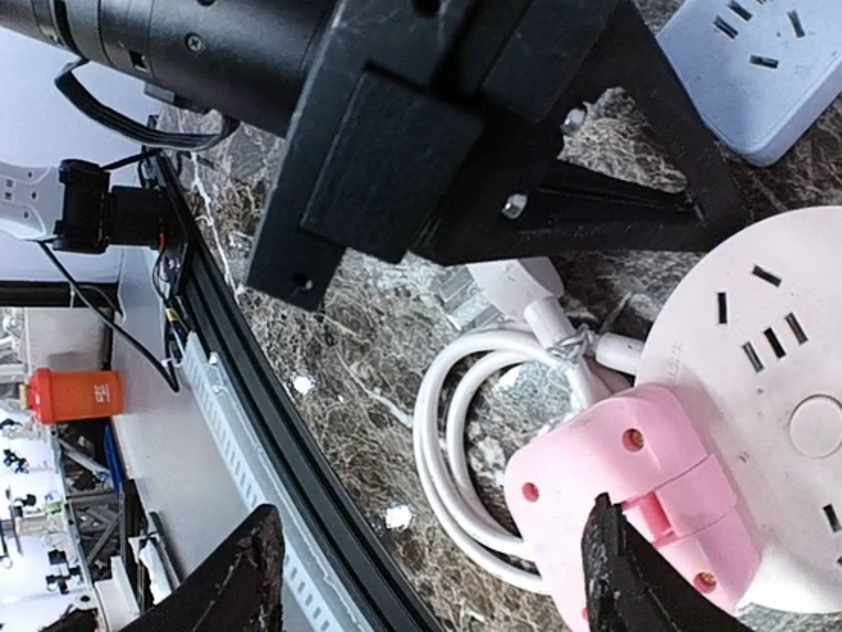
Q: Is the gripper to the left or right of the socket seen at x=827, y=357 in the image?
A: Left.
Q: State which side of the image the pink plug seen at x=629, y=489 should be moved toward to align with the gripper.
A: Left.
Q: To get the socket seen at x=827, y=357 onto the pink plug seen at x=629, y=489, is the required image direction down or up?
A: Down.
